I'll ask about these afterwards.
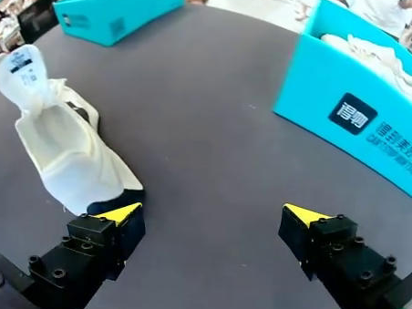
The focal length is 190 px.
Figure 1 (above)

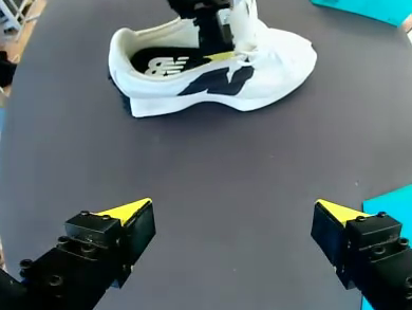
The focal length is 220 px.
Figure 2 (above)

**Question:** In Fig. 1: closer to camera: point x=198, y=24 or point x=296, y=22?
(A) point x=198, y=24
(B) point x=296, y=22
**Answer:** A

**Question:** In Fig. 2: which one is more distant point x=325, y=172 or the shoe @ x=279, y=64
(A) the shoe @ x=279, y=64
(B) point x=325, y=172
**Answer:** B

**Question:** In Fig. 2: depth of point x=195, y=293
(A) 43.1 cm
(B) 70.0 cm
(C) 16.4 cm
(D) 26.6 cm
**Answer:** D

